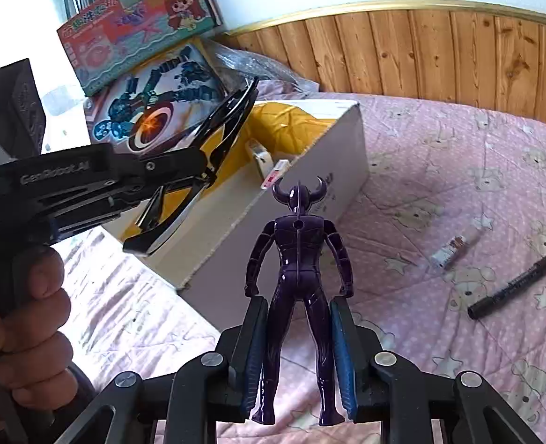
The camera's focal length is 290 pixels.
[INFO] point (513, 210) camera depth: 10.7 inches
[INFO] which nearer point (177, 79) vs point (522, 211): point (522, 211)
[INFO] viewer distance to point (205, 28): 29.9 inches
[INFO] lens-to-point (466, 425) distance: 1.7 inches
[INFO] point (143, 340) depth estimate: 12.7 inches
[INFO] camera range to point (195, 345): 11.7 inches
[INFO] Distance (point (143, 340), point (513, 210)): 19.8 inches
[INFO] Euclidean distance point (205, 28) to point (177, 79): 8.2 inches
